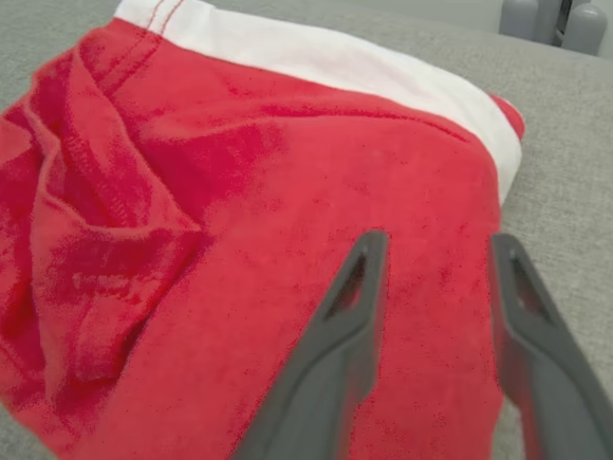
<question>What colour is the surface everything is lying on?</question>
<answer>The surface is grey.</answer>
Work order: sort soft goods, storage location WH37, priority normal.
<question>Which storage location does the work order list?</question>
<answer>The storage location is WH37.</answer>
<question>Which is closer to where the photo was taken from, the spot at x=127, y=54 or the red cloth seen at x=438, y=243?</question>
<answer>The red cloth seen at x=438, y=243.</answer>
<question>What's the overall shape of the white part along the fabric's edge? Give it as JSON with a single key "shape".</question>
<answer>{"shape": "curved band"}</answer>
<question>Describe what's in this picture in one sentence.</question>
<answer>A piece of red fabric with a white band along one edge lies partly bunched up on a grey surface, with grey gripper fingers in front of it.</answer>
